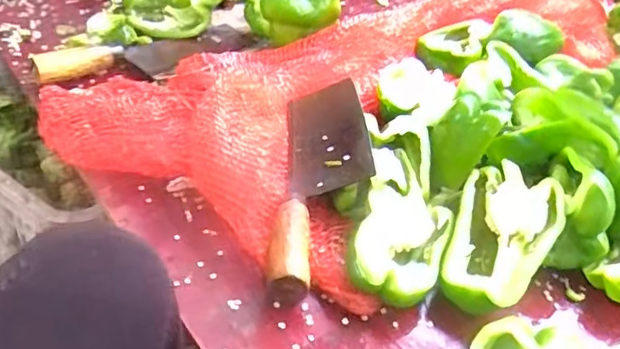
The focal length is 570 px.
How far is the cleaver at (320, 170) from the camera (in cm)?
51.3
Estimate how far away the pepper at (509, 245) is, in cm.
45.6
